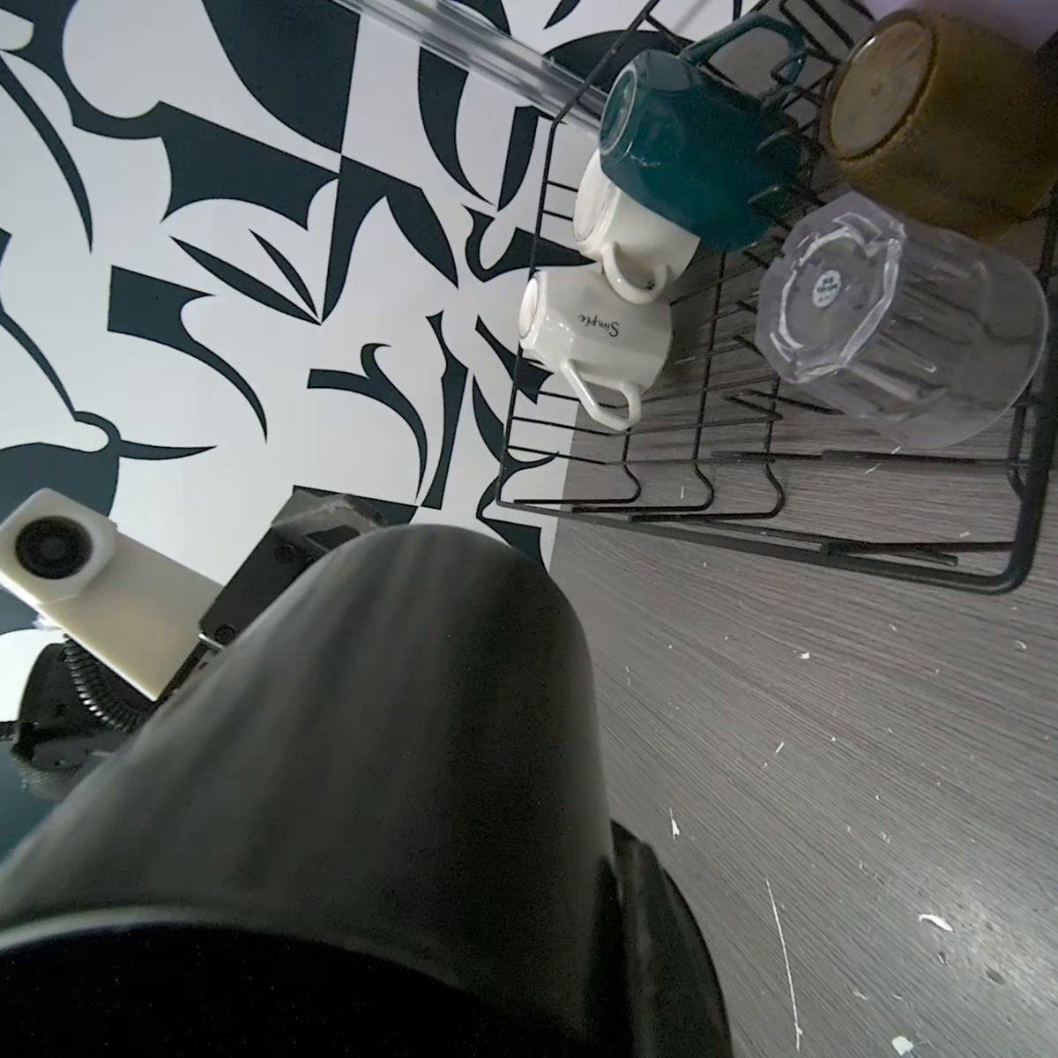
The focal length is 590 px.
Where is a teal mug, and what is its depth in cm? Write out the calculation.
Position in the image: (696, 152)
Endpoints: (601, 123), (796, 134)
Size in the image = √((796 - 601)² + (134 - 123)²) = 195 px
Physical size ≈ 11.7 cm
Depth = focal length × physical size / size in the image = 590 × 11.7 / 195 = 35.4 cm
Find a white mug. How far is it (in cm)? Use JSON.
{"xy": [596, 336], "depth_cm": 45.8}
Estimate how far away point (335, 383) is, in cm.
63.1
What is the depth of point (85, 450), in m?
0.554
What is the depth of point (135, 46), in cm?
52.2
